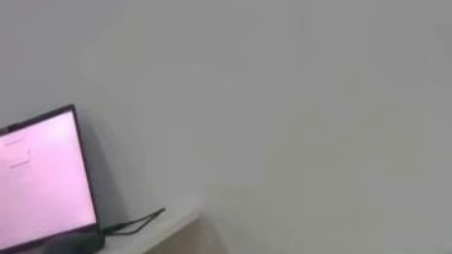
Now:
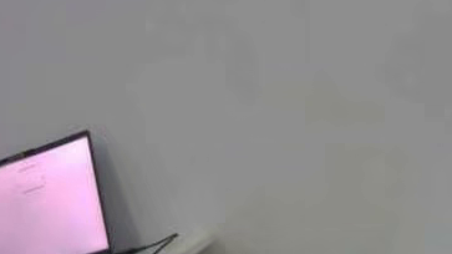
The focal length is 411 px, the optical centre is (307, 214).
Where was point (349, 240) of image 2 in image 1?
[334, 215]
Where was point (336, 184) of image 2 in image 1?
[322, 159]
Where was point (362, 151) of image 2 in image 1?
[347, 125]
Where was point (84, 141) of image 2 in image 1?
[69, 115]
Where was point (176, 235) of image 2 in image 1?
[163, 210]
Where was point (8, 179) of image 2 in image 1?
out of view
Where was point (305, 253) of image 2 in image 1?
[291, 227]
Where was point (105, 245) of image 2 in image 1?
[92, 220]
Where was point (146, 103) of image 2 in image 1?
[131, 77]
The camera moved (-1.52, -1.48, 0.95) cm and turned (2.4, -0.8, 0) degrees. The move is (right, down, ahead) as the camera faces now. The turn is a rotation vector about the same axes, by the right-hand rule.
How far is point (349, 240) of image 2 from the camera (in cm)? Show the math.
Same point in image 1: (334, 215)
Lens distortion: small
Without the rotation = (334, 215) rotated by (-2.4, 0.8, 0) degrees = (340, 232)
Parallax in x = 340 - 349 = -9 px, too small to triangulate
Estimated depth ~ 73.4 cm
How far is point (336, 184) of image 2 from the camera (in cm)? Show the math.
Same point in image 1: (322, 159)
Lens distortion: small
Without the rotation = (322, 159) rotated by (-2.4, 0.8, 0) degrees = (328, 176)
Parallax in x = 328 - 336 = -8 px, too small to triangulate
Estimated depth ~ 71.8 cm
